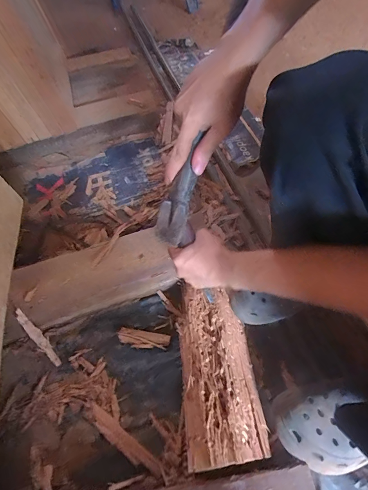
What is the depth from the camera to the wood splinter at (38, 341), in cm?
52.6
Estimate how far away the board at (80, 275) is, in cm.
59.7
